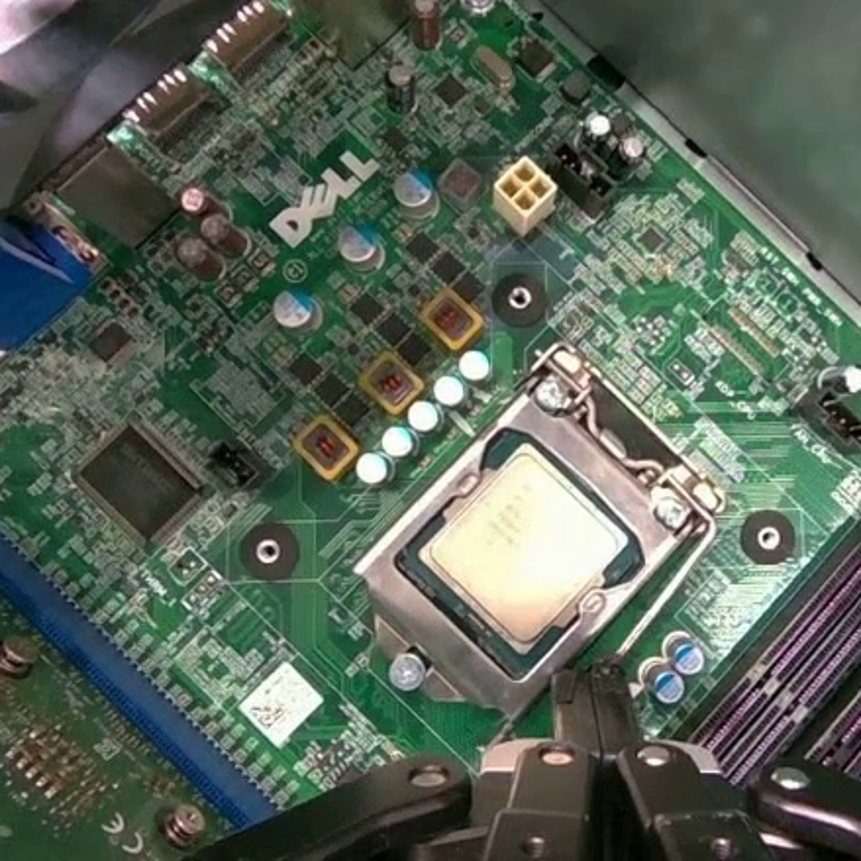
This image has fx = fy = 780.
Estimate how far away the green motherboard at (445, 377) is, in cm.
16.7
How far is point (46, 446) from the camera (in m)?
0.159
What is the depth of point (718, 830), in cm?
8.7
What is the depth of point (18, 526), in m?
0.157
